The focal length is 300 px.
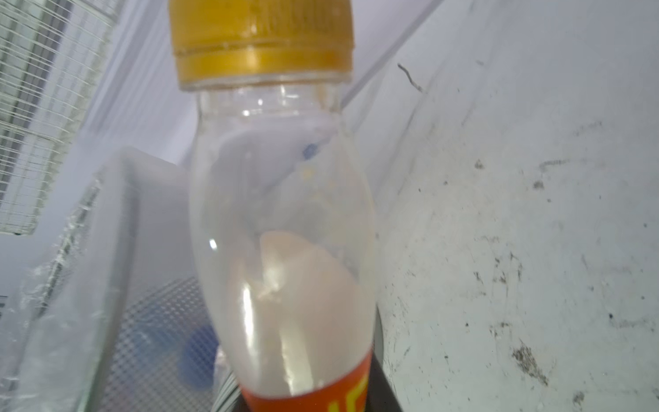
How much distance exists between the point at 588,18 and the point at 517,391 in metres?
0.324

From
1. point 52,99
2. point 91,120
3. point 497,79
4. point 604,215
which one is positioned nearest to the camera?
point 604,215

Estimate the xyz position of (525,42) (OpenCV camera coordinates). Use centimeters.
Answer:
(20.9, -16.5, 32.3)

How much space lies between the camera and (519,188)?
29.3 centimetres

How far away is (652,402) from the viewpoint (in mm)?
213

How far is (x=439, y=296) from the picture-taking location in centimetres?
31.6

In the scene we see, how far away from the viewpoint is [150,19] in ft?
1.103

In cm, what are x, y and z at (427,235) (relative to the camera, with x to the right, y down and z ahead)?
(10.7, 3.0, 34.1)

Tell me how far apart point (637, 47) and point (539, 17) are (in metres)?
0.094

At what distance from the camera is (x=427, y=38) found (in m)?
0.411

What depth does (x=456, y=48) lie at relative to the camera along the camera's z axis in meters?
0.377

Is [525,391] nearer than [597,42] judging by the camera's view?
Yes

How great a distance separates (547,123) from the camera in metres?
0.291

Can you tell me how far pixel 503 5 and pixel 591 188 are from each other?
0.742ft

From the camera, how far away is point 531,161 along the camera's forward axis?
0.959 feet

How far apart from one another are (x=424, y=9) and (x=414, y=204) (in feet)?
0.931

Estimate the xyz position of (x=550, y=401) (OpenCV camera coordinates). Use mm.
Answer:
(167, 138, 244)

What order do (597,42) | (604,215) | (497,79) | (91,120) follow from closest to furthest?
(604,215) → (597,42) → (497,79) → (91,120)

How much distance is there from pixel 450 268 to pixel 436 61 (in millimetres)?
251

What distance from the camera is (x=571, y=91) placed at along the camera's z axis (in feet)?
0.933

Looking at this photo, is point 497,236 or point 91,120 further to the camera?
point 91,120

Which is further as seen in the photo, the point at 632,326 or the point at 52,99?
the point at 52,99

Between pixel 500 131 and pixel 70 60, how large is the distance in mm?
500
